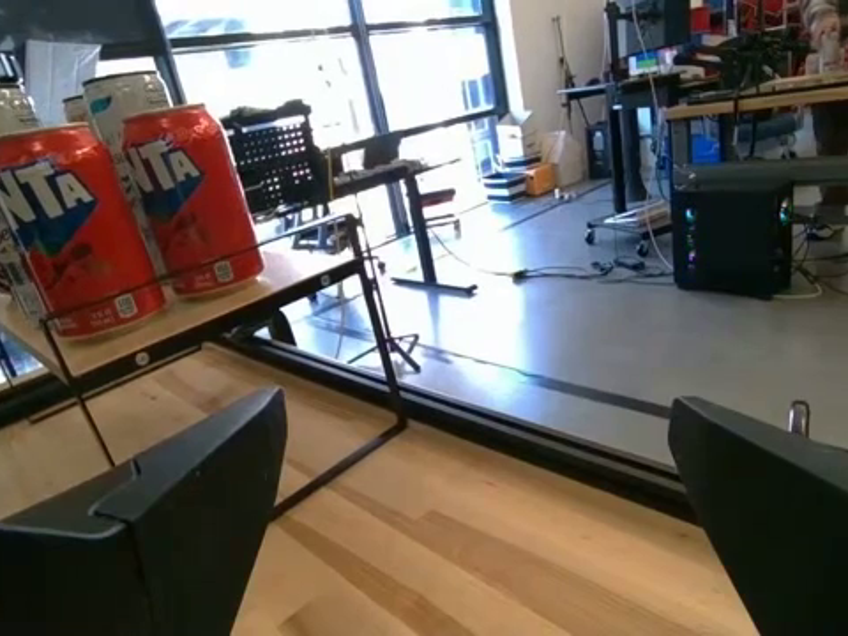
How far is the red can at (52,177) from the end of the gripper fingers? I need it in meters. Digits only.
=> 0.316
